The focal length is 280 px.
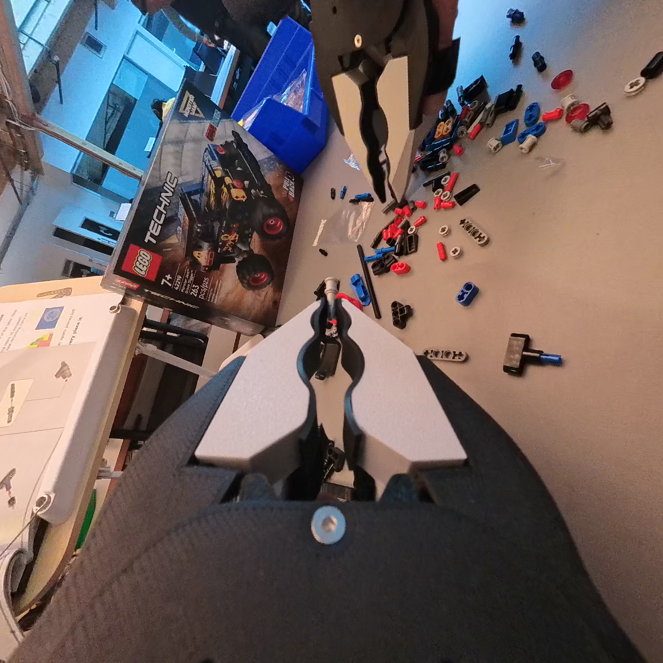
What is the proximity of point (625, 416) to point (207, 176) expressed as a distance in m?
0.425

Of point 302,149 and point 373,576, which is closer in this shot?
point 373,576

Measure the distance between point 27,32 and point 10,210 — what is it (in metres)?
2.714

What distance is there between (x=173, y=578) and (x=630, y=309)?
0.631 feet

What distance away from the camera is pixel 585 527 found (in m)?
0.122

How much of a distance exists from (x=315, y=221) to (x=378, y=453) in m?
0.374

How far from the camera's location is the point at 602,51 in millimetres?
170

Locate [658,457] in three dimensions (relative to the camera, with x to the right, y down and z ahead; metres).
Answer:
(0.132, 0.051, 0.112)

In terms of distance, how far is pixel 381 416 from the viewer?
2.90 inches

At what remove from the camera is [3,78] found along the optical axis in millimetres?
3977

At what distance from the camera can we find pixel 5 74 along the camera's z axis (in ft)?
12.938

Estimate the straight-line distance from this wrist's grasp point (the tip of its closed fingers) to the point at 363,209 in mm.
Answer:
204

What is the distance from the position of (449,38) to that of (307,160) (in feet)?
1.032

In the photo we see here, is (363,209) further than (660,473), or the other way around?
(363,209)

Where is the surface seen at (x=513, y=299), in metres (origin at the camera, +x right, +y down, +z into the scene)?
(0.111, -0.020, 0.170)

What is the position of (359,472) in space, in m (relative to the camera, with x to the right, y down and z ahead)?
(0.021, 0.106, 0.209)

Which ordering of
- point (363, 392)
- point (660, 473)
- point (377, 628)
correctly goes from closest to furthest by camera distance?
point (377, 628) → point (363, 392) → point (660, 473)

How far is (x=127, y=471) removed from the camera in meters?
0.061

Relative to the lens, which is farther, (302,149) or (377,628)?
(302,149)

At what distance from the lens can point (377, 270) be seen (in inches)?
10.16

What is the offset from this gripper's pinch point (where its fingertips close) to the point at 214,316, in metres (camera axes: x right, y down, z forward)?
(-0.153, -0.004, 0.211)

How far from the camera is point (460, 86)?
0.246 meters

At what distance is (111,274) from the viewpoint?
0.271 metres

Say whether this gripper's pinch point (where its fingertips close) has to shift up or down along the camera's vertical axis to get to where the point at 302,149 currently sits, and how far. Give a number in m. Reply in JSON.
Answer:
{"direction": "up", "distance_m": 0.270}

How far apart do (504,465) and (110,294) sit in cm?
42.6

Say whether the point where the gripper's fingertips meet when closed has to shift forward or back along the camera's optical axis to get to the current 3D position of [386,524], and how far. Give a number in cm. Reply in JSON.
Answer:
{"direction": "back", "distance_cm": 10.2}

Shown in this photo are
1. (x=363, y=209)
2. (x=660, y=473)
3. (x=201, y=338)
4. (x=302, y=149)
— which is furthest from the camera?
(x=201, y=338)
